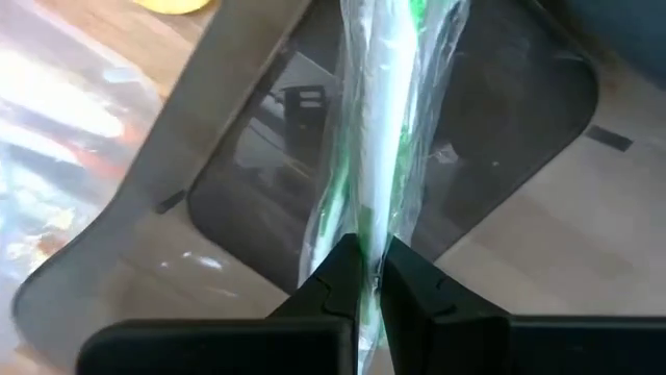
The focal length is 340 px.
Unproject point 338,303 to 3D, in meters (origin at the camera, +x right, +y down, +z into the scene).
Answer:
(0.000, 0.022, 0.062)

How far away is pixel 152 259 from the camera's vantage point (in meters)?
0.192

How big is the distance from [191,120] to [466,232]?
14.3 cm

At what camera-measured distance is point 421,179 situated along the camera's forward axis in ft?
0.515

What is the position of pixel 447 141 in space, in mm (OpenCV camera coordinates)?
(48, -20, 149)

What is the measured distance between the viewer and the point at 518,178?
0.152m

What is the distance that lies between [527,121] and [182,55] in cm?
15.1

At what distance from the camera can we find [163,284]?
19.9cm

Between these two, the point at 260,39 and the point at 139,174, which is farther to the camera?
the point at 139,174

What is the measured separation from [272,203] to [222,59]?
70 millimetres

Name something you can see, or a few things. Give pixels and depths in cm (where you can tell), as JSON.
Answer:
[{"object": "dark bin", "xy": [520, 115], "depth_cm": 14.1}, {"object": "wrapped green toothbrush", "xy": [377, 135]}]

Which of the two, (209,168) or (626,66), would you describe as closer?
(626,66)

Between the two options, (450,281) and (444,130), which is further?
(444,130)

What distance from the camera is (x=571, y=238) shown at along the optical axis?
0.161m

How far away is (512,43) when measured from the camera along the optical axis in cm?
13.0

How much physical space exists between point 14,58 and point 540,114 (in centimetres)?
23.7

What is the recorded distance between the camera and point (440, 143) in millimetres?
149

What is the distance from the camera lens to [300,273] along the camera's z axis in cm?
18.5
